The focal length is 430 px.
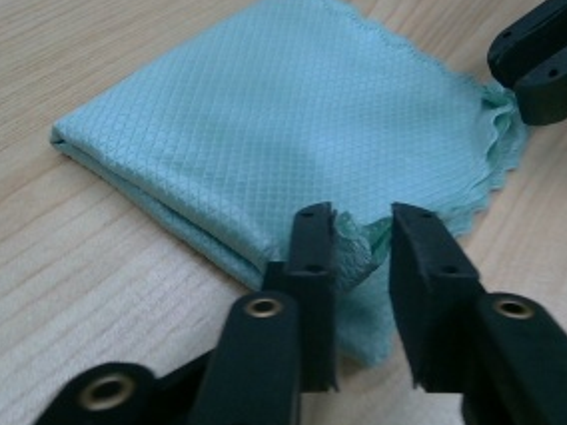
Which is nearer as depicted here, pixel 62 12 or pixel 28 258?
pixel 28 258

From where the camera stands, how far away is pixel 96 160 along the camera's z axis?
0.14 metres

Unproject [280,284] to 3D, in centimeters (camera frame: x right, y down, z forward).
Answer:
(0.0, 1.3, 7.7)

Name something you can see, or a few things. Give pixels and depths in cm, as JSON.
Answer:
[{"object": "cloth", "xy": [296, 104], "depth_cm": 15.8}]

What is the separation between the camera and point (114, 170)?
5.24 inches

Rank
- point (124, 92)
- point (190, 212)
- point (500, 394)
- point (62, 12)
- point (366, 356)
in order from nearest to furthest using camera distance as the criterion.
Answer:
1. point (500, 394)
2. point (366, 356)
3. point (190, 212)
4. point (124, 92)
5. point (62, 12)

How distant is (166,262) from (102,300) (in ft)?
0.06

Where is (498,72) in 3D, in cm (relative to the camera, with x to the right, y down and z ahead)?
(7.8, -5.1, 15.0)

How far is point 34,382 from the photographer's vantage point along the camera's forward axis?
10.8cm

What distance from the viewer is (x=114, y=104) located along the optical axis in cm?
14.5

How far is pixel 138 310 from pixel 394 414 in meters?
0.07

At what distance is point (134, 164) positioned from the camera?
0.427 feet

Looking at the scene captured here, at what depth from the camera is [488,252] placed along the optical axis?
0.440ft

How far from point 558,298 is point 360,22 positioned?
136mm

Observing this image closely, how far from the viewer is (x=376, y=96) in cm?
16.4

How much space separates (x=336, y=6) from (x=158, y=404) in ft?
0.59

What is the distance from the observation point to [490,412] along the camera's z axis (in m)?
0.06

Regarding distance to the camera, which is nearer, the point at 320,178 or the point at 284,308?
the point at 284,308
